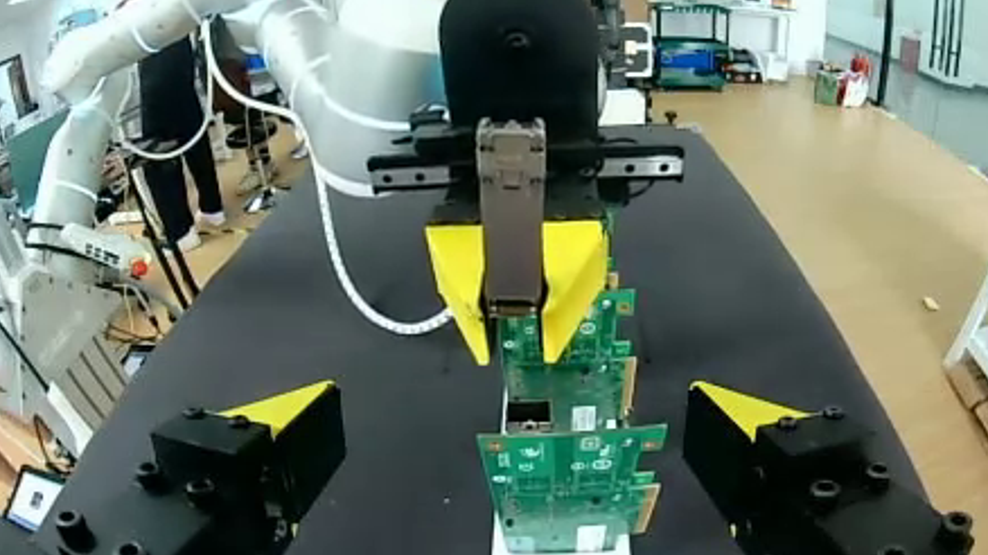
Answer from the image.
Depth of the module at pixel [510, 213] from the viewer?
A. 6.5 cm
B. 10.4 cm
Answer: B
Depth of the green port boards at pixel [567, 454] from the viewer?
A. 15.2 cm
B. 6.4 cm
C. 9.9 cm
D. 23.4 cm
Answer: A
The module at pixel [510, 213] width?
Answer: 1.3 cm
